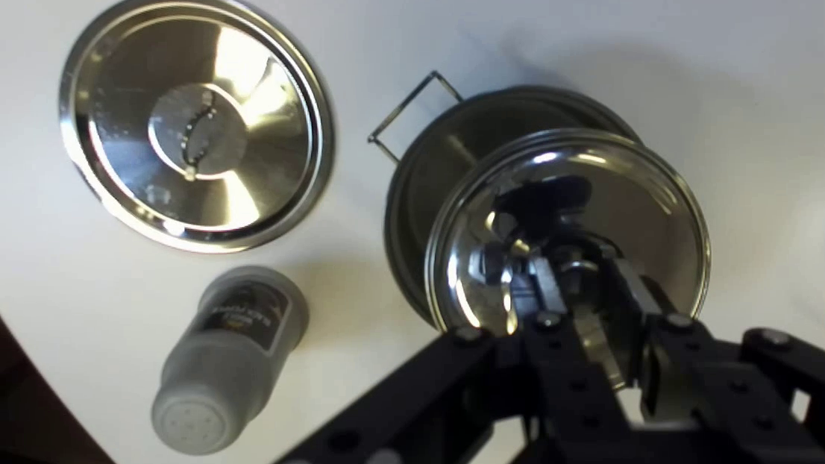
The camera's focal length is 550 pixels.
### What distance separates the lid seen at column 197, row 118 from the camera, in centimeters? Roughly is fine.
~21 cm

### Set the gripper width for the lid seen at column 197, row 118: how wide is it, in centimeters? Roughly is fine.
~10 cm

